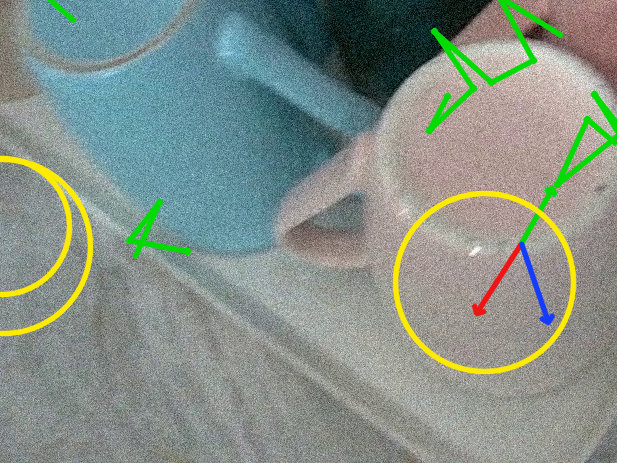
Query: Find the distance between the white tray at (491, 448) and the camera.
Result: around 21.4 cm
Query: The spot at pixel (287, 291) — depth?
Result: around 25.5 cm
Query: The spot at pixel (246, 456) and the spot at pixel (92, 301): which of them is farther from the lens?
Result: the spot at pixel (92, 301)
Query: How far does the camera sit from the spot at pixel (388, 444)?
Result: around 22.7 cm
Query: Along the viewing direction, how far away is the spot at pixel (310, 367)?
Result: around 23.7 cm
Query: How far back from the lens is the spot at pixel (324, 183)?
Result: around 18.6 cm
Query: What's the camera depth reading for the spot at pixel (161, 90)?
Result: around 18.6 cm
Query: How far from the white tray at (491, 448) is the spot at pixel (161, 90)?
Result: around 15.0 cm
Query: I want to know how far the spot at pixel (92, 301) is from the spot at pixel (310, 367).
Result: around 9.9 cm
